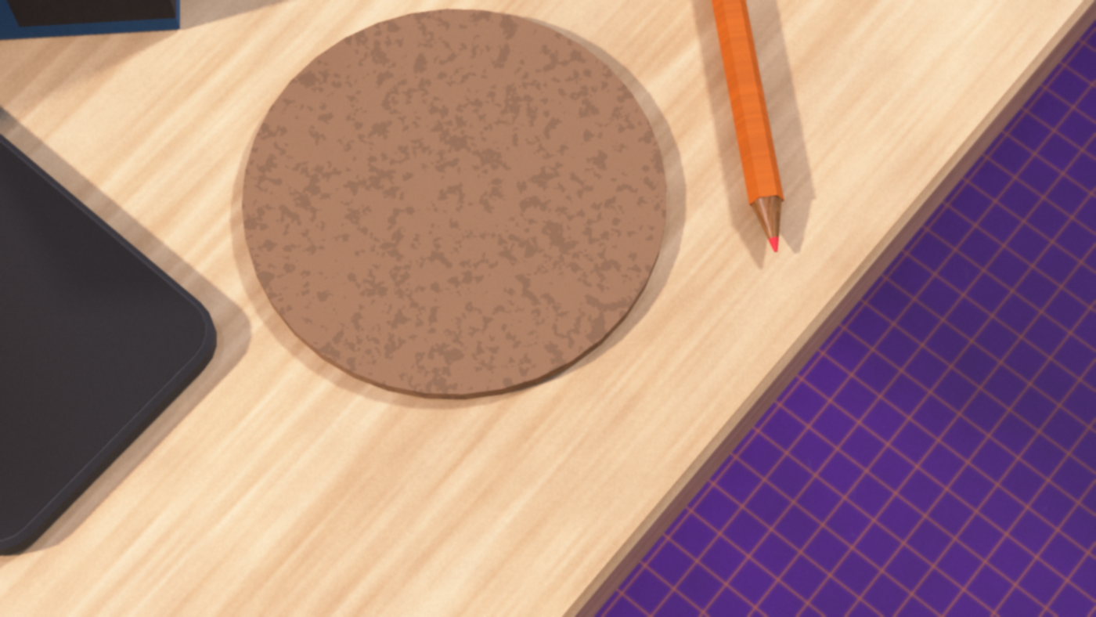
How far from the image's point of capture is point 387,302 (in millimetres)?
490

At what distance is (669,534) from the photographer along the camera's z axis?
4.414 feet

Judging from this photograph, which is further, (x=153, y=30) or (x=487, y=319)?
(x=153, y=30)

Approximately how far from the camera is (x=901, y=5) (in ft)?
1.724

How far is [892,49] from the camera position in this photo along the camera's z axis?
521mm

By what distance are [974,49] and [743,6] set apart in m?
0.061

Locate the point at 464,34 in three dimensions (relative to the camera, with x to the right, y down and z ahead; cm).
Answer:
(-2.1, -7.0, 51.7)

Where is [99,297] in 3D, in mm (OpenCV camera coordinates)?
(-107, -3, 485)

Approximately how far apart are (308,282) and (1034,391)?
3.201 feet

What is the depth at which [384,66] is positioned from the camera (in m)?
0.514

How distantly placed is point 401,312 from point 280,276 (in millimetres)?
31

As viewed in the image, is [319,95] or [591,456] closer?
[591,456]

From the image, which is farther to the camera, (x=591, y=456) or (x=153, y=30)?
(x=153, y=30)

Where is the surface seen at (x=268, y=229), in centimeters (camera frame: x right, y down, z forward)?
(-6.8, -1.9, 49.7)

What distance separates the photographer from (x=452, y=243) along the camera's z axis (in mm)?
495

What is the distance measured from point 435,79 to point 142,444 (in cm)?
11.7

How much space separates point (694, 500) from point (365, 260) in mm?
883

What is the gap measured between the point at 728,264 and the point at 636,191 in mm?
29

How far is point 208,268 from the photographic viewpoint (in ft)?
1.631

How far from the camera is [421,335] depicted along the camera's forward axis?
48.6cm

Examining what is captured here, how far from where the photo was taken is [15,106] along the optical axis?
1.685 ft
